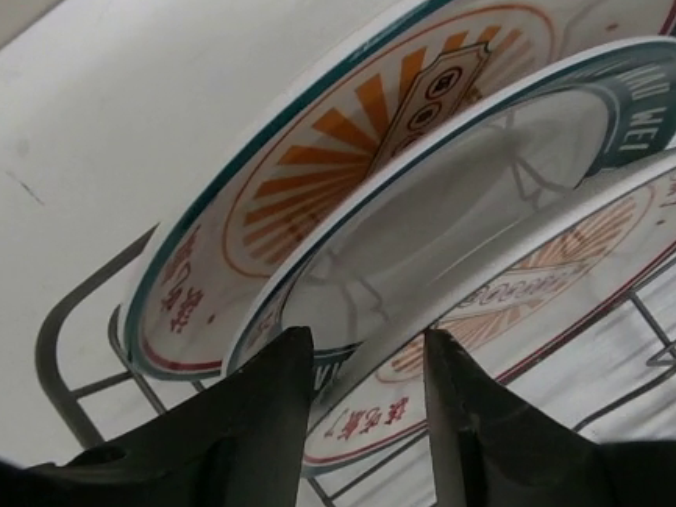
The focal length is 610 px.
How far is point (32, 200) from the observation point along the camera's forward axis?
0.322 metres

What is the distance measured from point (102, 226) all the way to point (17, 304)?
0.197ft

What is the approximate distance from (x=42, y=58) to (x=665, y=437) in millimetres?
364

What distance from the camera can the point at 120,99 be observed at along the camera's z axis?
1.037 feet

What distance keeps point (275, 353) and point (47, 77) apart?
0.261 metres

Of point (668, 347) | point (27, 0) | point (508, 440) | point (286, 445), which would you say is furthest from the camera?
point (27, 0)

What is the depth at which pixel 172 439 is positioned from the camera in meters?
0.083

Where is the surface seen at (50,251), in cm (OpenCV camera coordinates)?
(-14.5, 0.0, 32.1)

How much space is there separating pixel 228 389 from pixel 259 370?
0.39 inches

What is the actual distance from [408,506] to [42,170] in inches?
9.85

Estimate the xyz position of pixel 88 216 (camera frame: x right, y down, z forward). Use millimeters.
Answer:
(-125, -19, 319)

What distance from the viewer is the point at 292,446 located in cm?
12.4

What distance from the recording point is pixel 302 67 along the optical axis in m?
0.305

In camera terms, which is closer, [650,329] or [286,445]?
[286,445]

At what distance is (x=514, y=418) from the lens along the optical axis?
0.282ft

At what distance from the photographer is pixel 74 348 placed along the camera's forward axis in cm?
32.0

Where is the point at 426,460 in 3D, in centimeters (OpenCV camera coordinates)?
(4.4, 10.4, 29.8)

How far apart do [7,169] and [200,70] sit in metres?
0.111

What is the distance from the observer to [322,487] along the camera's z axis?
304 millimetres

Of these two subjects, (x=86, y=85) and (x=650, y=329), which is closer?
(x=650, y=329)

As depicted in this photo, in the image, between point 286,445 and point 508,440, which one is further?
point 286,445

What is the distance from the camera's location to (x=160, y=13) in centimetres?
31.4

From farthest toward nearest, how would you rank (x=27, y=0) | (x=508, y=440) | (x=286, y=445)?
(x=27, y=0) > (x=286, y=445) > (x=508, y=440)
